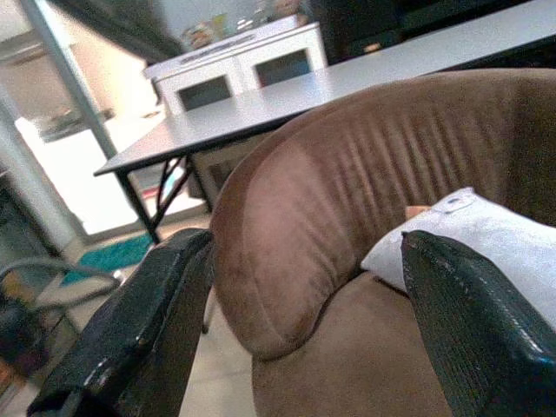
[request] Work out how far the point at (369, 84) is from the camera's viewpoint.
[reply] about 100.3 centimeters
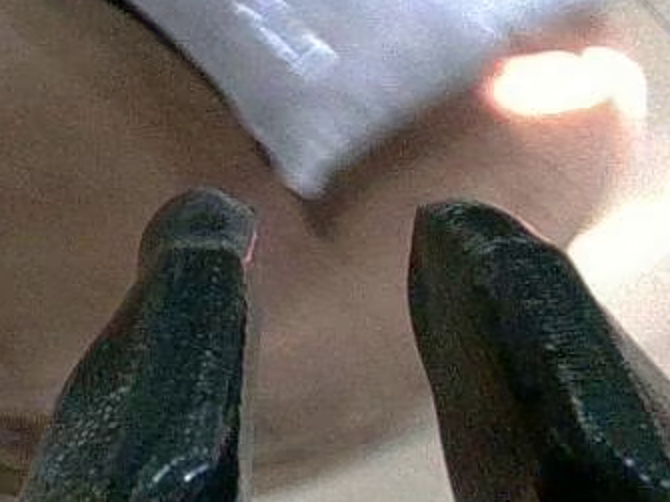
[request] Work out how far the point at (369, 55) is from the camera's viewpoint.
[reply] about 42.3 centimeters
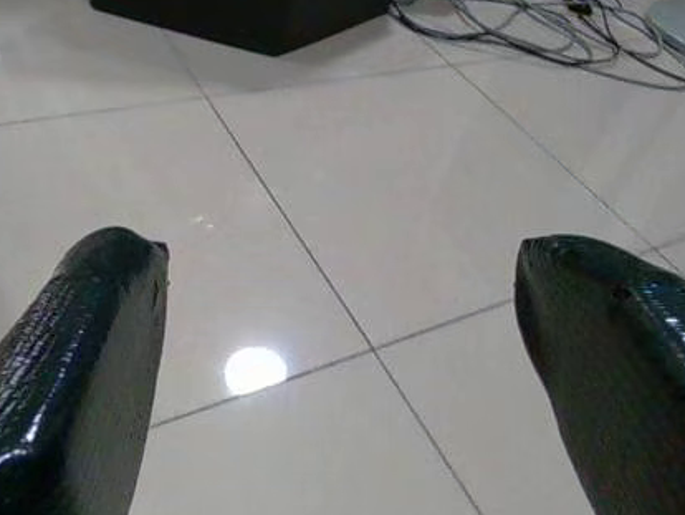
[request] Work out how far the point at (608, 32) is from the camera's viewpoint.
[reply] about 157.1 centimeters
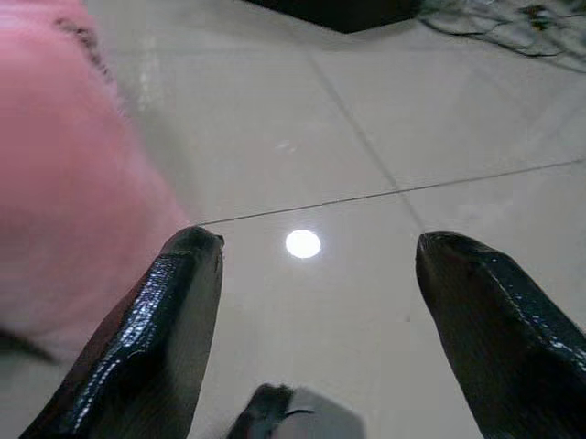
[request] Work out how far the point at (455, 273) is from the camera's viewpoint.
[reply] about 8.1 centimeters
